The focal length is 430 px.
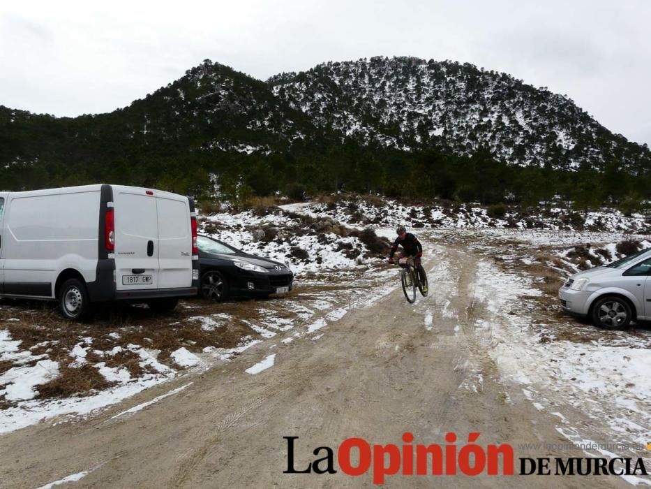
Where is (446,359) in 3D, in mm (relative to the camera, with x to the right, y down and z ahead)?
(1642, 1561, 5863)

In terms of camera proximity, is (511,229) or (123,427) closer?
(123,427)

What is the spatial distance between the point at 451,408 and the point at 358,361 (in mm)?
1658

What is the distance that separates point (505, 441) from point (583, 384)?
197cm

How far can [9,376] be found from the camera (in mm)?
4676

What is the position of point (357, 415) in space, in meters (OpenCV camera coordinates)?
(0.30, 1.63, 4.09)

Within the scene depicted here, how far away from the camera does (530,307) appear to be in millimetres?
9148

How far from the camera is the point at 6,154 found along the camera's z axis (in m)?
75.4

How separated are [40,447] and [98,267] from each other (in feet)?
10.4

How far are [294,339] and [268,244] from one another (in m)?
12.1

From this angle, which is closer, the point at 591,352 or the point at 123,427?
the point at 123,427

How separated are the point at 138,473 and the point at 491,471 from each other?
8.50 ft

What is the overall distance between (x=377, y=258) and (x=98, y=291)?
11977 millimetres

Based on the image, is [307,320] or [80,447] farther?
[307,320]

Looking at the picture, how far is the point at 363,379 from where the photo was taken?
16.7 ft

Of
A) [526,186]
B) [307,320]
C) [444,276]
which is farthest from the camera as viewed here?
[526,186]

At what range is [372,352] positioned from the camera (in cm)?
615

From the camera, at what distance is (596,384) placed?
4.95 metres

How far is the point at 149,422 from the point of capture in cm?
393

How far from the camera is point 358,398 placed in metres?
4.52

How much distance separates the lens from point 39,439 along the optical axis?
364cm

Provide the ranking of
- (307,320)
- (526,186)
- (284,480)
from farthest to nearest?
1. (526,186)
2. (307,320)
3. (284,480)

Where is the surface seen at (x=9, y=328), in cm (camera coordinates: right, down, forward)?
(-433, 115, 591)
